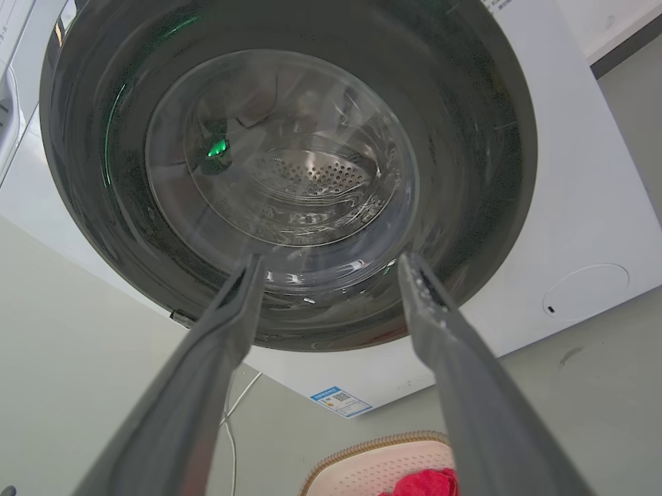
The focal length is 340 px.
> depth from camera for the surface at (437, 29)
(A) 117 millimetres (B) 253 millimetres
(B)
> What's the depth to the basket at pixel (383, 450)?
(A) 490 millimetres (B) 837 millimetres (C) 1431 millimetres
(A)
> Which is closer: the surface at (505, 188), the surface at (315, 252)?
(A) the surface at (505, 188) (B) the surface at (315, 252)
(A)
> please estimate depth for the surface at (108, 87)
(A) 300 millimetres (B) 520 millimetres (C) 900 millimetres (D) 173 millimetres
(A)
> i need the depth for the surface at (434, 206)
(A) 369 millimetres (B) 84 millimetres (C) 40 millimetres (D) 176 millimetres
(A)
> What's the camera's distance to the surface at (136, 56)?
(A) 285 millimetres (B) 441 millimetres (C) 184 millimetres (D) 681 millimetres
(A)
